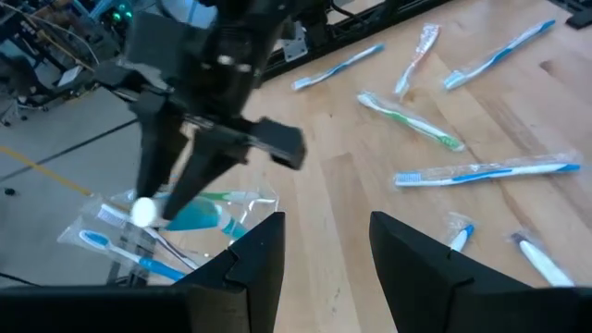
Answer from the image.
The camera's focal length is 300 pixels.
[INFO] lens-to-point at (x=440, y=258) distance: 69 mm.
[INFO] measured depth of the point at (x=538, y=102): 374 mm.
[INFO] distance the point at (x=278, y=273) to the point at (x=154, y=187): 186 mm.
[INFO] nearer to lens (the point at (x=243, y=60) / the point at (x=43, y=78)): The point at (x=243, y=60).
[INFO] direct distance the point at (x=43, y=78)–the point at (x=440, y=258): 5134 mm.
